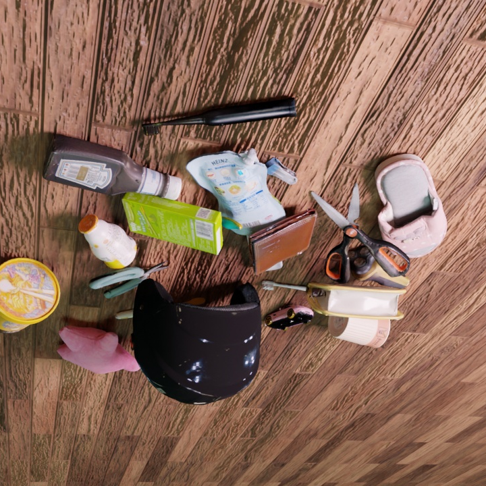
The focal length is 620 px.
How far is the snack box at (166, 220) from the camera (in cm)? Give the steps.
Opposite edges: (123, 209), (222, 234)
Real size: about 16.1 cm
Size in pixels = sqrt((222 - 123)^2 + (234 - 209)^2) = 102 px
Depth = focal length * real size / size in pixels = 620 * 16.1 / 102 = 97.9 cm
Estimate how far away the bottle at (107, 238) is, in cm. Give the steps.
Opposite edges: (82, 217), (131, 263)
Real size: about 11.0 cm
Size in pixels = sqrt((131 - 82)^2 + (263 - 217)^2) = 67 px
Depth = focal length * real size / size in pixels = 620 * 11.0 / 67 = 101.8 cm
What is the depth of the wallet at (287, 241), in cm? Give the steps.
Opposite edges: (250, 246), (317, 215)
Real size: about 12.5 cm
Size in pixels = sqrt((317 - 250)^2 + (246 - 215)^2) = 74 px
Depth = focal length * real size / size in pixels = 620 * 12.5 / 74 = 104.7 cm
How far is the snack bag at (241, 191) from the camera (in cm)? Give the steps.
Opposite edges: (213, 153), (267, 224)
Real size: about 13.9 cm
Size in pixels = sqrt((267 - 213)^2 + (224 - 153)^2) = 89 px
Depth = focal length * real size / size in pixels = 620 * 13.9 / 89 = 96.8 cm
